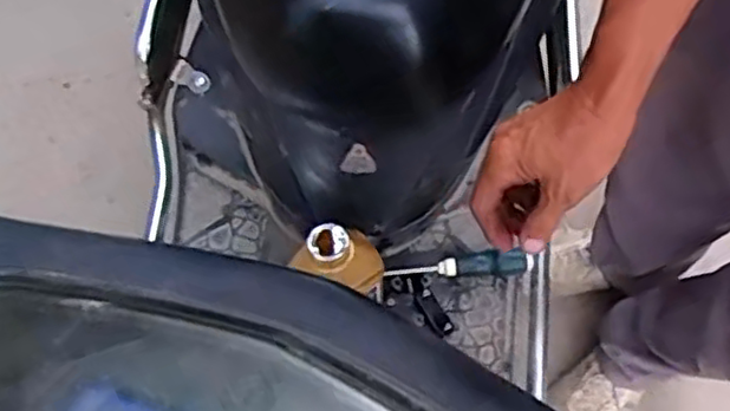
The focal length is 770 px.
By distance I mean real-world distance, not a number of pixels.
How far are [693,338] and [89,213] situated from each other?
2.927 ft

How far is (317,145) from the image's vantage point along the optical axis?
0.799 m

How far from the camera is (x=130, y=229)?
1.204 metres

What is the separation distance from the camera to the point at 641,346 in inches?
44.11

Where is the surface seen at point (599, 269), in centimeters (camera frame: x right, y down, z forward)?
(36.3, 10.0, 119.8)

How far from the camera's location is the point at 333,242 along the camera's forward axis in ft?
2.206

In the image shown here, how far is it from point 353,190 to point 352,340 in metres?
0.612

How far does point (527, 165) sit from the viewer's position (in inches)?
21.38

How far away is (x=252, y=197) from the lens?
902 millimetres

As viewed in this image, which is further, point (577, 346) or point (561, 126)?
point (577, 346)

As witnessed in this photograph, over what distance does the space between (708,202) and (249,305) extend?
32.29 inches

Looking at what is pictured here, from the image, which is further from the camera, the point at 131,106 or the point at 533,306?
the point at 131,106

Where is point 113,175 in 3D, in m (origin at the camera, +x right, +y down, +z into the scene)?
(-0.399, -0.048, 1.228)

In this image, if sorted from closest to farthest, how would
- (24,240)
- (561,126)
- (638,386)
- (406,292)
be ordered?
(24,240) → (561,126) → (406,292) → (638,386)

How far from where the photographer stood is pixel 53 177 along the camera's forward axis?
4.024 feet

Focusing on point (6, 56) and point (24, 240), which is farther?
point (6, 56)

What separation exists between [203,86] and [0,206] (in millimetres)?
465

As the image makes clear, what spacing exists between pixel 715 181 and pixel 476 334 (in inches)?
12.36

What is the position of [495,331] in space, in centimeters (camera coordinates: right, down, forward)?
(14.5, 14.0, 86.1)

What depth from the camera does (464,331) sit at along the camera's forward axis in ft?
2.804

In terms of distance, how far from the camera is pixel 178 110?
0.918m

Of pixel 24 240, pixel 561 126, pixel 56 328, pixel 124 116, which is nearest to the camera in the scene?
pixel 56 328
